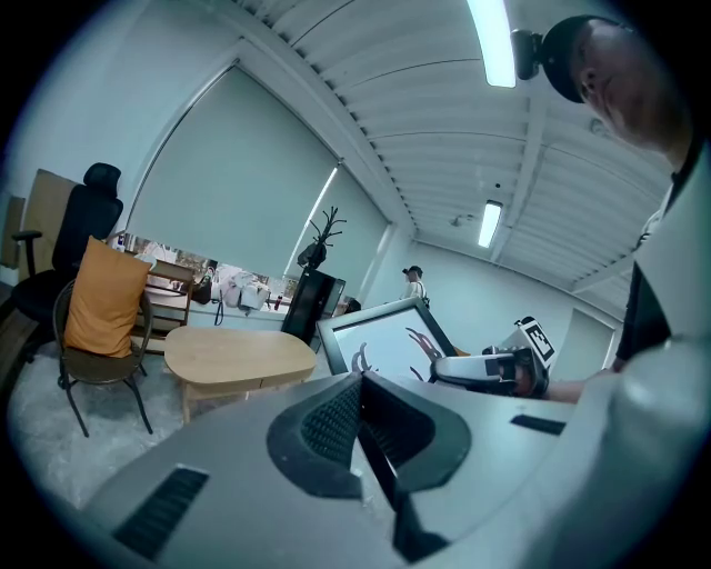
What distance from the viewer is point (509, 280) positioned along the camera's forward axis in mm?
2839

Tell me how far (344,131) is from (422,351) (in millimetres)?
2376

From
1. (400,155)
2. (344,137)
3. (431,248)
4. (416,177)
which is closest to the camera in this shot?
(344,137)

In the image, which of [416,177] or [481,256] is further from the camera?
[481,256]

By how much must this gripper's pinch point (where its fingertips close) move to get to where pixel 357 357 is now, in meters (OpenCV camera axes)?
(-0.009, 0.026, 0.070)

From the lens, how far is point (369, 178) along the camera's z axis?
2299 mm

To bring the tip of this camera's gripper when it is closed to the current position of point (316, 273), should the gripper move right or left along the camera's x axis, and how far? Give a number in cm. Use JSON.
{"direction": "left", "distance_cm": 45.8}

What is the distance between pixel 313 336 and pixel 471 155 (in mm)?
2676

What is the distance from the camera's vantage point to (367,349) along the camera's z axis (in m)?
0.19

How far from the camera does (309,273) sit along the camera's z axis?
1.71 meters

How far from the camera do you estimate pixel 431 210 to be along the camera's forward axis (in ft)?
9.35

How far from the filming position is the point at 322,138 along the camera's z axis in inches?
64.39

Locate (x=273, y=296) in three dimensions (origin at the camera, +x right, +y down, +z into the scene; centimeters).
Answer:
(-109.2, 13.0, 203.9)

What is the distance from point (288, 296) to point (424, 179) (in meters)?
2.60

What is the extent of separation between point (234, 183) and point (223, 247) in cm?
61.7

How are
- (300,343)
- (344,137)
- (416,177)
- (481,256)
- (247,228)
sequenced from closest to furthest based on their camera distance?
(300,343) < (247,228) < (344,137) < (416,177) < (481,256)

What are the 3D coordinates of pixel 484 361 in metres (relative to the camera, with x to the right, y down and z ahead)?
(0.146, 0.087, 0.157)

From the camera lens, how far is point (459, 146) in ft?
4.35

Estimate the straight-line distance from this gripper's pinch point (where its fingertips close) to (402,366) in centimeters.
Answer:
9.0

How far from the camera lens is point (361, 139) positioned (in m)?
1.75

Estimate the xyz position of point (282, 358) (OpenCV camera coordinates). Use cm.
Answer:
(-50.2, 48.2, 101.4)

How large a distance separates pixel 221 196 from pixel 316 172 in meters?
1.13

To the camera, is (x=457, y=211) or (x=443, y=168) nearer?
(x=443, y=168)

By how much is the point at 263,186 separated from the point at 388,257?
8.562 feet

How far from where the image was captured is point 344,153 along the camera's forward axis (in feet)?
6.19

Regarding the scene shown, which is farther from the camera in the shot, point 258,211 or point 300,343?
point 258,211

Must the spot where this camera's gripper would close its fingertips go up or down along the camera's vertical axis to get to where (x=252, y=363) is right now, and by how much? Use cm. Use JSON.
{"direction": "down", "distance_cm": 38.6}
